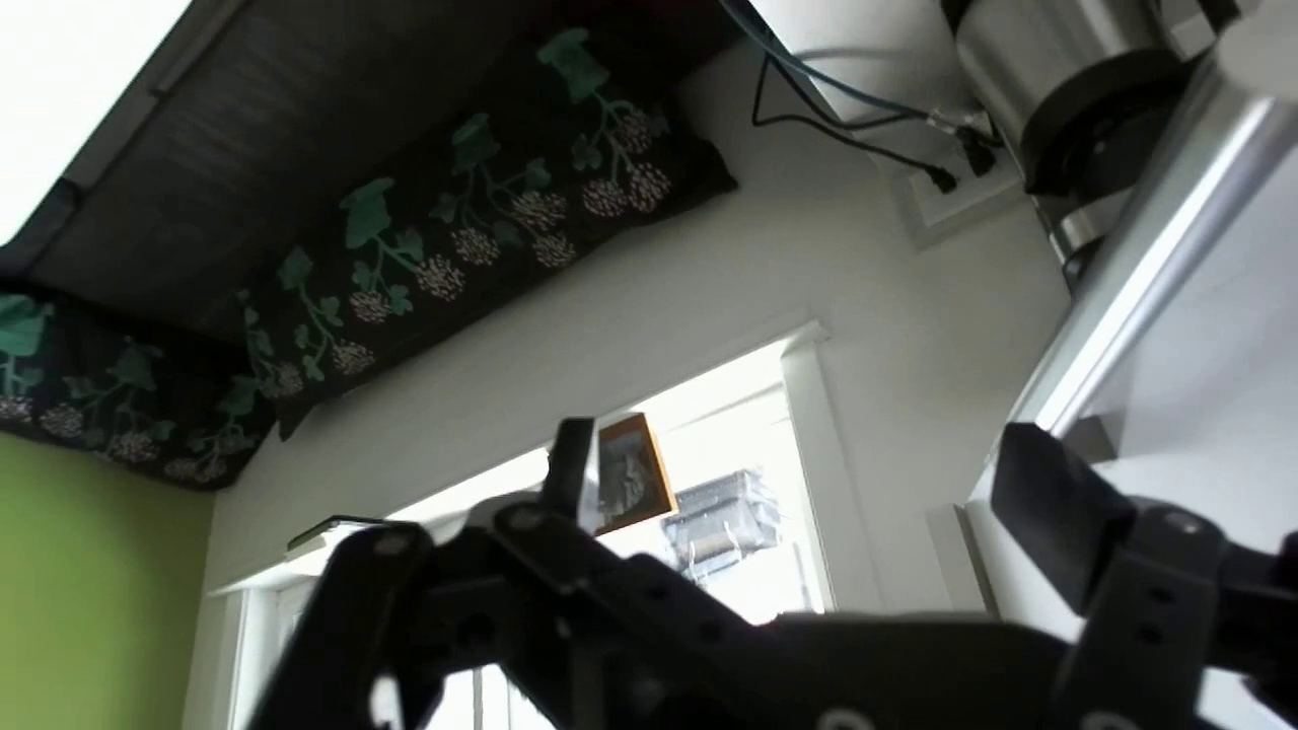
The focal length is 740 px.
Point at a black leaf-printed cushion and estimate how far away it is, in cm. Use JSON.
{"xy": [570, 160], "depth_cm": 110.1}
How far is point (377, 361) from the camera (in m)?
1.397
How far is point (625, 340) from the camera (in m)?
1.164
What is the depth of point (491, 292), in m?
1.270
